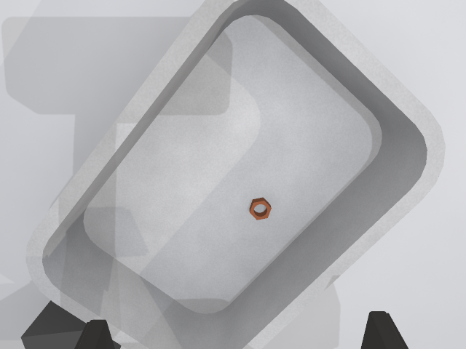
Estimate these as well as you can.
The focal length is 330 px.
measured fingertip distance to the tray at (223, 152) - 83 millimetres
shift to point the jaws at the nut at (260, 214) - right 13 millimetres, up 9 millimetres
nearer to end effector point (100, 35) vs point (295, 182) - point (295, 182)
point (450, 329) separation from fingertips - 153 millimetres
